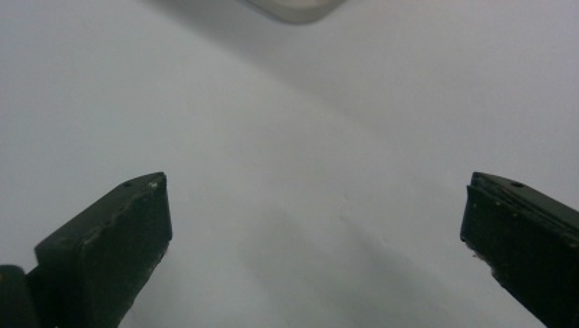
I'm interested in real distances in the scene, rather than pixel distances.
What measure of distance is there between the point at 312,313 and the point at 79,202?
116 mm

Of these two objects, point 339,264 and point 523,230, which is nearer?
point 523,230

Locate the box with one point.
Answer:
(294, 7)

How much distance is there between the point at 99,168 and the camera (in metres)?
0.15

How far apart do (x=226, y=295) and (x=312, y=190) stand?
0.06 metres

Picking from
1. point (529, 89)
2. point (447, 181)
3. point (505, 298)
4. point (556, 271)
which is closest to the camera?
point (556, 271)

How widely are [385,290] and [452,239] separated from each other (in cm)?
3.8

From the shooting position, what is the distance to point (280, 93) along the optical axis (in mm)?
170

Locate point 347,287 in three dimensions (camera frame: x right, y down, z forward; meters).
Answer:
(0.024, 0.050, 0.120)

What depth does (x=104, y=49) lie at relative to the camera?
0.619ft

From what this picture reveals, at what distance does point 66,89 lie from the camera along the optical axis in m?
0.17

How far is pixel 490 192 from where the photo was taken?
0.258ft

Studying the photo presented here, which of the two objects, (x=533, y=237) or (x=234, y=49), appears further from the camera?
(x=234, y=49)

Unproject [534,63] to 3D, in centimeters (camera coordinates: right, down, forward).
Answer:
(15.1, -6.2, 18.0)

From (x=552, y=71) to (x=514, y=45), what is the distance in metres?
0.03

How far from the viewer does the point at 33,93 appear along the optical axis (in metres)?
0.17

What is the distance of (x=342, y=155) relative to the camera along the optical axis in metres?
0.15

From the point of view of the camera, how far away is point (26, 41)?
19.2cm
